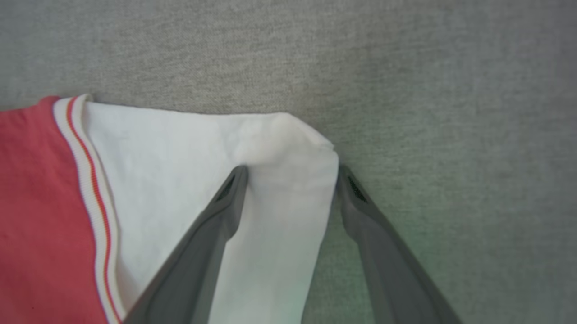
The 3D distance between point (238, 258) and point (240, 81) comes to 0.081 metres.
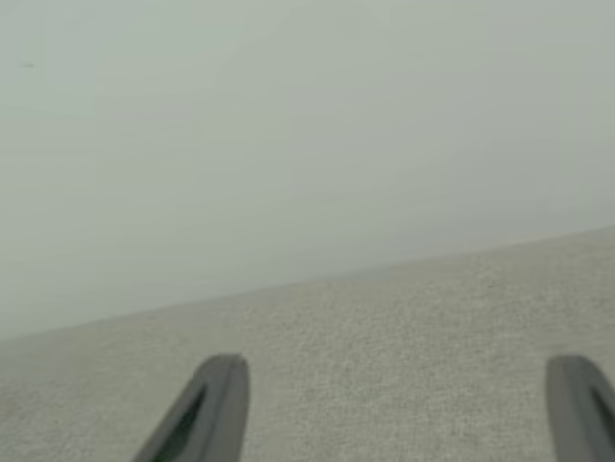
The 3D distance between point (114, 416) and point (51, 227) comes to 0.357 metres.
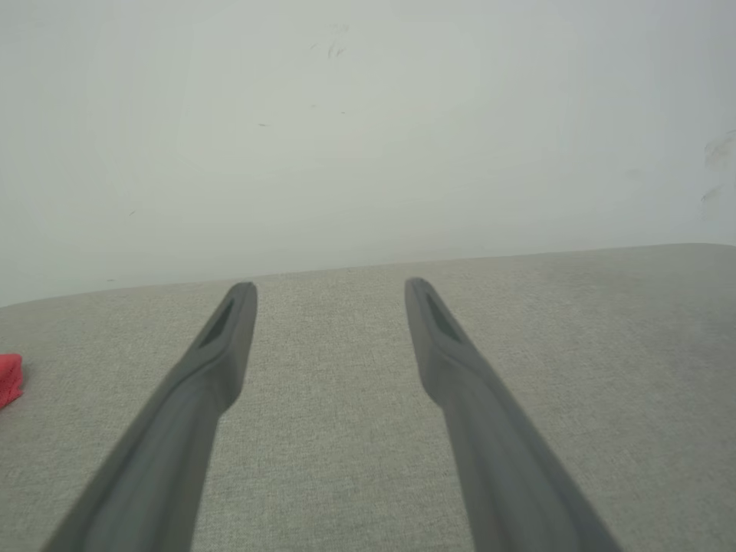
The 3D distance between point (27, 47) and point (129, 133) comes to 0.150 metres.
